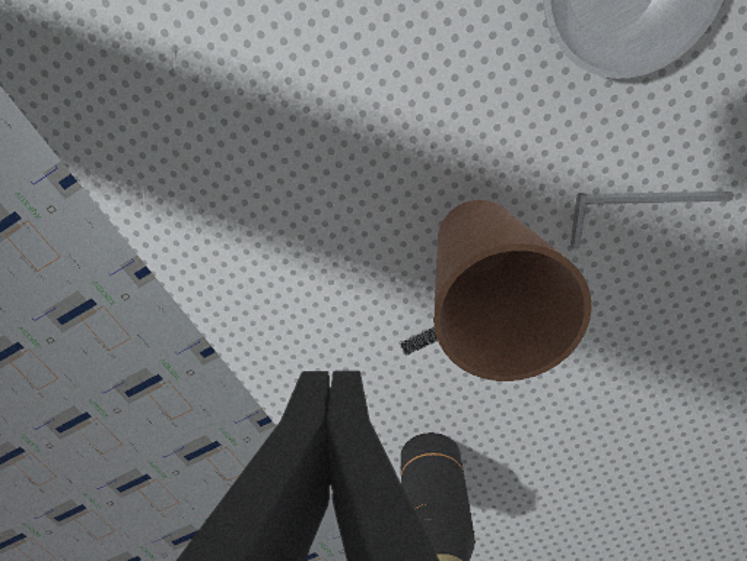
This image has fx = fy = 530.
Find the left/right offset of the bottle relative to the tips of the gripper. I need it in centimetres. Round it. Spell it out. five centimetres right
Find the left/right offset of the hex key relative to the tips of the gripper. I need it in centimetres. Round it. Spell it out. sixteen centimetres right
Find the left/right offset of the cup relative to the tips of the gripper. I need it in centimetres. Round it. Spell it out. eight centimetres right
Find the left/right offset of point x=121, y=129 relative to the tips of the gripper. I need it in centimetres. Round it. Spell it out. thirteen centimetres left
